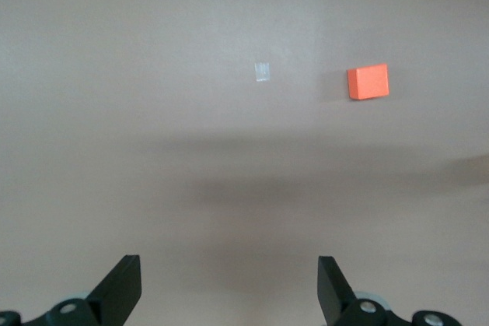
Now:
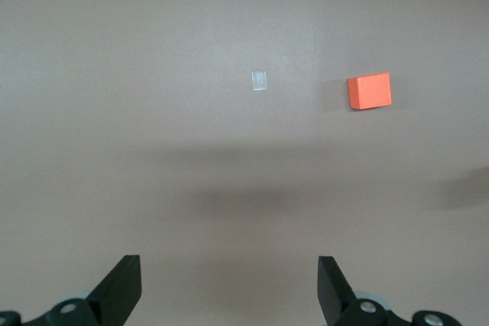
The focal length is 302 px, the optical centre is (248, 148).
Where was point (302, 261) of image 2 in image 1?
[302, 245]
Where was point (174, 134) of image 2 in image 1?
[180, 123]
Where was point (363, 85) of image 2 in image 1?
[362, 76]
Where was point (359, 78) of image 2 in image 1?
[358, 70]
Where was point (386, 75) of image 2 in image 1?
[384, 66]
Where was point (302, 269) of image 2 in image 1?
[302, 252]
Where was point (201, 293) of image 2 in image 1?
[206, 275]
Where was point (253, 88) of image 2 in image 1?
[256, 78]
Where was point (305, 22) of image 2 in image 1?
[306, 14]
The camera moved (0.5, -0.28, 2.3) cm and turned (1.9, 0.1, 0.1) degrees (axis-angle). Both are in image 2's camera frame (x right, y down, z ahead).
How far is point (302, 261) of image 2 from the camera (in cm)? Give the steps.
Match in image 1: (302, 245)
Lens distortion: small
With the camera's turn undone = (302, 245) rotated by (-1.9, -0.1, -0.1) degrees = (302, 256)
Parallax in y = 256 - 261 = -5 px, too small to triangulate
Estimated depth ~ 55.9 cm
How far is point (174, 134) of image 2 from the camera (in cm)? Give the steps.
Match in image 1: (180, 123)
Lens distortion: small
With the camera's turn undone = (180, 123) rotated by (-1.9, -0.1, -0.1) degrees = (180, 133)
Parallax in x = 180 - 174 = 6 px, too small to triangulate
Estimated depth ~ 51.6 cm
